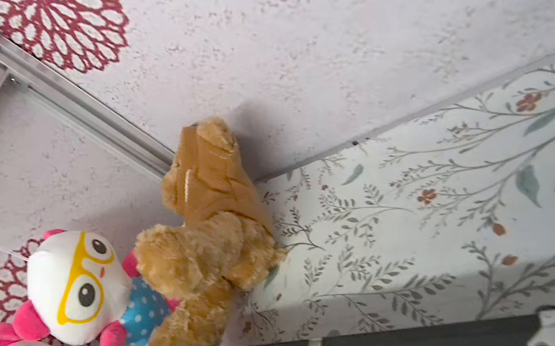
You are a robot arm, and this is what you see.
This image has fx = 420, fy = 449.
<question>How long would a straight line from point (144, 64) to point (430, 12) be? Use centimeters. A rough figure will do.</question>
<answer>approx 30 cm</answer>
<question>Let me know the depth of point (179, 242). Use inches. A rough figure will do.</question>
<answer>Roughly 13 in.</answer>
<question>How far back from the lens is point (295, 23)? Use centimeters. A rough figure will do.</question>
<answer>Depth: 42 cm.</answer>
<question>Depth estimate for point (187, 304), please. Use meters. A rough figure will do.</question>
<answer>The camera is 0.41 m from point (187, 304).</answer>
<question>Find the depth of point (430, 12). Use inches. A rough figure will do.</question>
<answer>15 in from the camera.</answer>
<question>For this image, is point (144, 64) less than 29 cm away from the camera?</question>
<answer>No.</answer>
